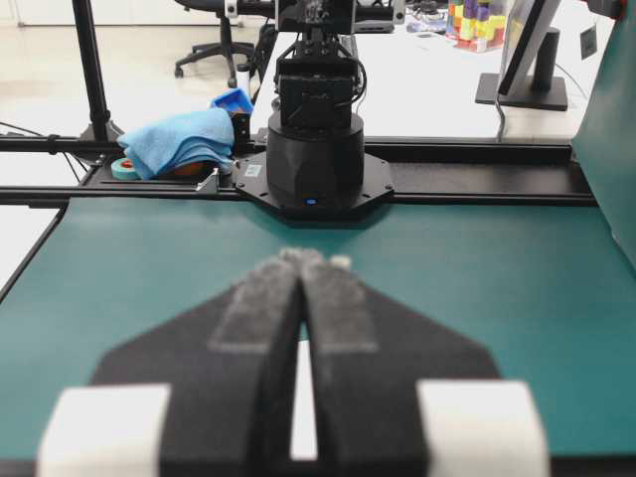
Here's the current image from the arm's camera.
viewer distance to pixel (29, 374):
54 centimeters
pixel (440, 187) z distance from camera:
82 centimeters
depth reading for pixel (228, 228):
74 centimeters
more remote of pixel (548, 369) and pixel (577, 284):
Pixel (577, 284)
pixel (583, 352) camera distance:
57 centimeters
estimated depth of pixel (89, 313):
61 centimeters
est. distance pixel (228, 228) to pixel (440, 187):
28 centimeters
